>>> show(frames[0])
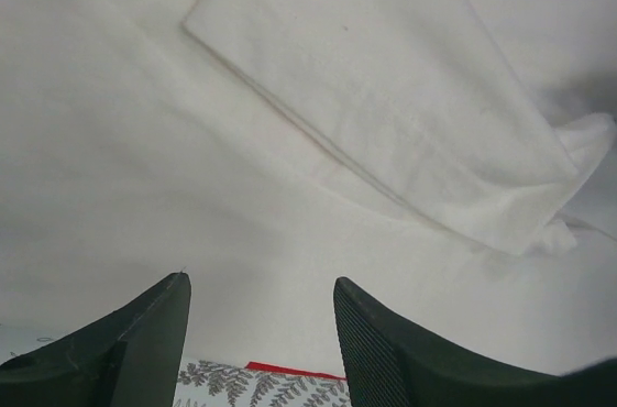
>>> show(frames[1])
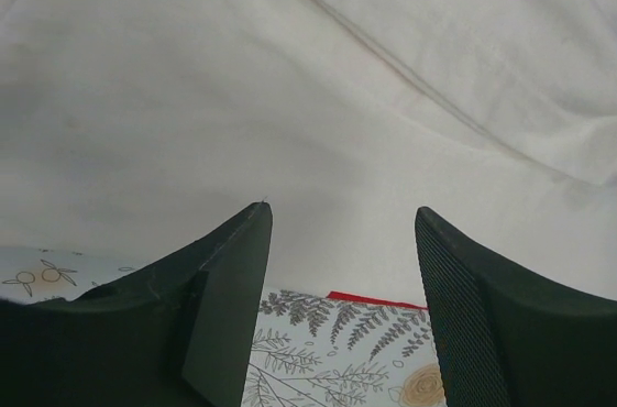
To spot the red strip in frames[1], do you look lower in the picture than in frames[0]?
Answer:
no
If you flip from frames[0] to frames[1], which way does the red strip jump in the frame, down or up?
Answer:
up
